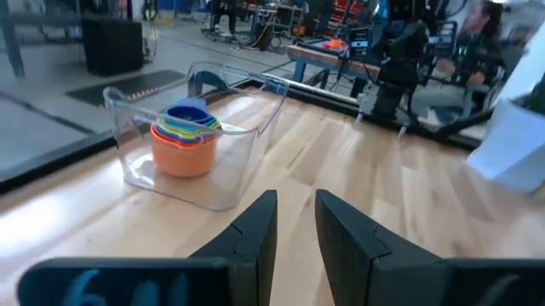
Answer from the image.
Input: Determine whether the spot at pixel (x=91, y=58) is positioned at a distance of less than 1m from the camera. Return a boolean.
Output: False
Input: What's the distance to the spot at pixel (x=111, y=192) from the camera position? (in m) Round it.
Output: It's roughly 0.31m from the lens.
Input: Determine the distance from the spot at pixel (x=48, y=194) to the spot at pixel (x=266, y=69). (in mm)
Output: roughly 3480mm
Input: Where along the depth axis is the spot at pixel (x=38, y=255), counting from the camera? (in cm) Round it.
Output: Roughly 23cm from the viewpoint.
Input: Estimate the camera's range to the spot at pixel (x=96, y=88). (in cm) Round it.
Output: Around 250cm.
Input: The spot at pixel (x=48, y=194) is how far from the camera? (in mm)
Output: It's 293mm away.
